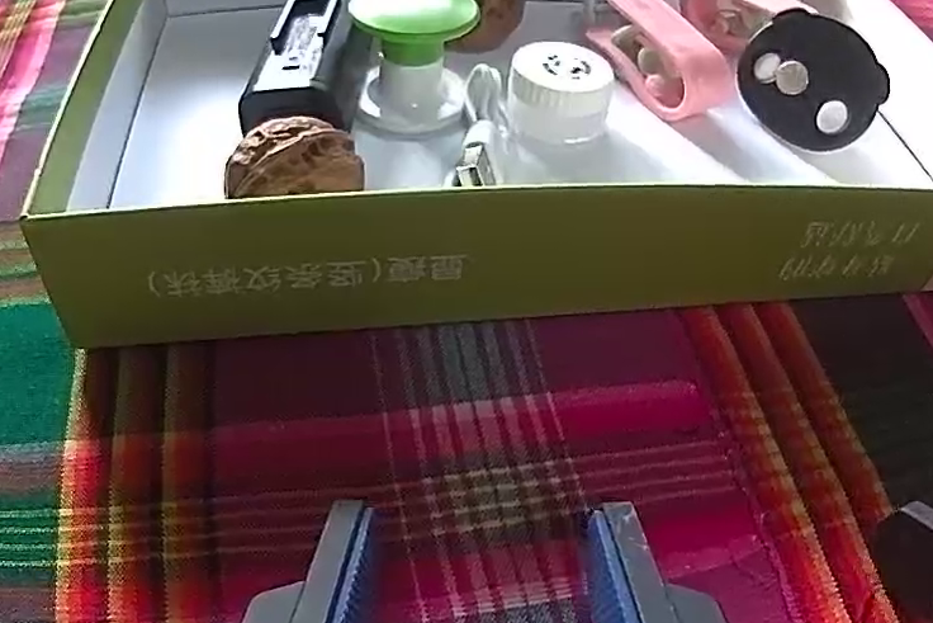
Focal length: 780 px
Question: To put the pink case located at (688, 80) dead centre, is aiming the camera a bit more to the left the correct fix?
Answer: no

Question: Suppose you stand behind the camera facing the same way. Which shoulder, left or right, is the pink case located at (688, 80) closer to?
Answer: right

